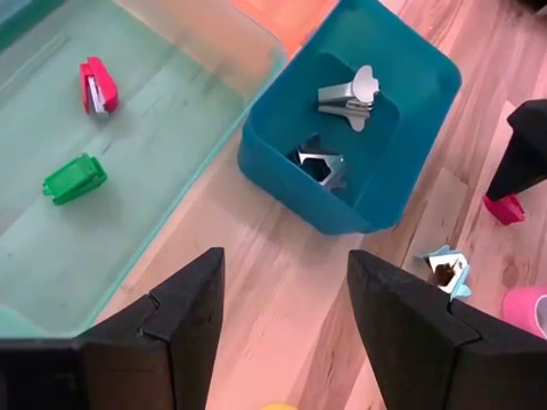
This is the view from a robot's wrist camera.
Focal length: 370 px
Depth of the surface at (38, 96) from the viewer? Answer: 26.3 cm
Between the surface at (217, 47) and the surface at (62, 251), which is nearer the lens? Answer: the surface at (62, 251)
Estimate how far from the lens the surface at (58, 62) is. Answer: 27.6 cm
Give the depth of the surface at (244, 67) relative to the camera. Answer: 33.2 cm
